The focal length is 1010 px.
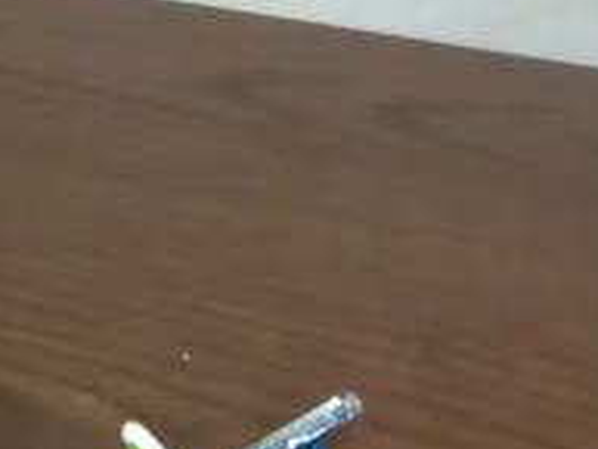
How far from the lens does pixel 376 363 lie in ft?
1.24

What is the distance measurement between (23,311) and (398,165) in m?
0.21

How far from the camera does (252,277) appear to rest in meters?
0.40

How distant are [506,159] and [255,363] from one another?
212 mm

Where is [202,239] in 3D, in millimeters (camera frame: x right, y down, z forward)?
(-41, 6, 416)

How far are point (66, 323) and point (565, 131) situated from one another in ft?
1.00

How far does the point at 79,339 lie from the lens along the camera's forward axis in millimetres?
354

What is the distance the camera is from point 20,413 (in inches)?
12.57

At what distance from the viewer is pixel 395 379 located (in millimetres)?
371

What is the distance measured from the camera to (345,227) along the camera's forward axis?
445 millimetres

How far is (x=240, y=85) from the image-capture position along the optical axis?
53.4 centimetres

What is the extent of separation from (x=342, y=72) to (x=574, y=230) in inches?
6.26

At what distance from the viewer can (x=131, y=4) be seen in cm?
59.8

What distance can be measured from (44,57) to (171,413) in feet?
0.85

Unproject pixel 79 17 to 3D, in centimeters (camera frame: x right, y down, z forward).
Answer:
(-12.8, -12.0, 56.9)

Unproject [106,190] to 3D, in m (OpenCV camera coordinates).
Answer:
(-0.084, -0.015, 0.432)

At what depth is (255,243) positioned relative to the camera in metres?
0.42

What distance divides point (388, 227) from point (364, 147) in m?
0.07
